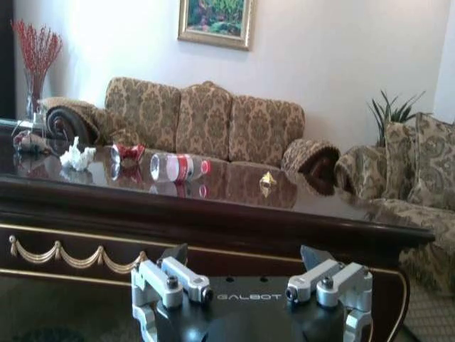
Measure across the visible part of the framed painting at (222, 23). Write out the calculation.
Real span ≈ 79.9 cm
Edges: (179, 21), (251, 25)
Apparent span = √((251 - 179)² + (25 - 21)²) = 72 px
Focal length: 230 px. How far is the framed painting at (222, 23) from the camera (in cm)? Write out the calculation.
Distance from the camera = focal length × real span / apparent span = 230 × 79.9 / 72 = 255.2 cm
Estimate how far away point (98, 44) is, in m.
2.555
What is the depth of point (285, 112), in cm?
234.1
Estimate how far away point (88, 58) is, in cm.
256.5
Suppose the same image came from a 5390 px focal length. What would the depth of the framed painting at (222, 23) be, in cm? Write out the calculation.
Distance from the camera = focal length × real span / apparent span = 5390 × 79.9 / 72 = 5981.4 cm
